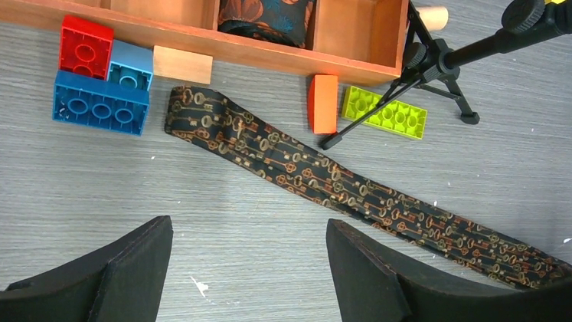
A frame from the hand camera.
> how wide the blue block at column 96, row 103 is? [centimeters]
3.6 cm
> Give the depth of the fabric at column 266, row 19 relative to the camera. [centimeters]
23.4 cm
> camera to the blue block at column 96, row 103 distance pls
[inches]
9.5 in
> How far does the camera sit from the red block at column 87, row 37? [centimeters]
22.7 cm
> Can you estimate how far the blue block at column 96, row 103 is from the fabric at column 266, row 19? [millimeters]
136 mm
